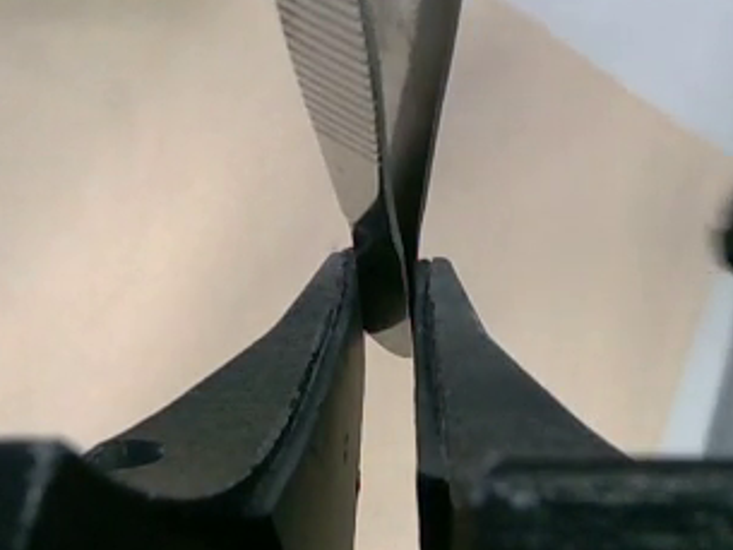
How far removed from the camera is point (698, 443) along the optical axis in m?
0.545

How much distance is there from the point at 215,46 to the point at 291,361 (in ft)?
1.382

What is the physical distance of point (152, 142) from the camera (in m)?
0.470

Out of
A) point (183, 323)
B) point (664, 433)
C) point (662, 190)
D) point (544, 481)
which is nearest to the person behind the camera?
point (544, 481)

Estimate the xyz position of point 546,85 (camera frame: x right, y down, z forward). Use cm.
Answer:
(11.1, -11.7, 56.9)

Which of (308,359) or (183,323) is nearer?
(308,359)

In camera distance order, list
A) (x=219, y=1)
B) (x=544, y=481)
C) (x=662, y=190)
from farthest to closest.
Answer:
(x=662, y=190) → (x=219, y=1) → (x=544, y=481)

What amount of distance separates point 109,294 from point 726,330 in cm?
36.3

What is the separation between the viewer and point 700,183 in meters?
0.593

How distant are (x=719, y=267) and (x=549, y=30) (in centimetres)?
18.4

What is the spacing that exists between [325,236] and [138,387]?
11.9 centimetres

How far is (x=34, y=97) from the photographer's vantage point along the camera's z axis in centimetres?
45.5

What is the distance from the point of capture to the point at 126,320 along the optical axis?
44.4 cm

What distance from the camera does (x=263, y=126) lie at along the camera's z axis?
49.3 cm

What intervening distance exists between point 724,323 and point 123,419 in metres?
0.356

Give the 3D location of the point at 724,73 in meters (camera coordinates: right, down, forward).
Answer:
(0.249, -0.139, 0.630)

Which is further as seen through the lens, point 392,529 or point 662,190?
point 662,190

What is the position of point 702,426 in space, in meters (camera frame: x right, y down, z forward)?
(0.195, 0.087, 0.548)

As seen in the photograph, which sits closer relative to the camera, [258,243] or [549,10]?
[258,243]

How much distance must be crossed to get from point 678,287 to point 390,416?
0.515m

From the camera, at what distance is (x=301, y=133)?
1.641 feet

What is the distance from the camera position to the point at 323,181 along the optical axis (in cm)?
49.7

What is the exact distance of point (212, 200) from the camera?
0.473 metres
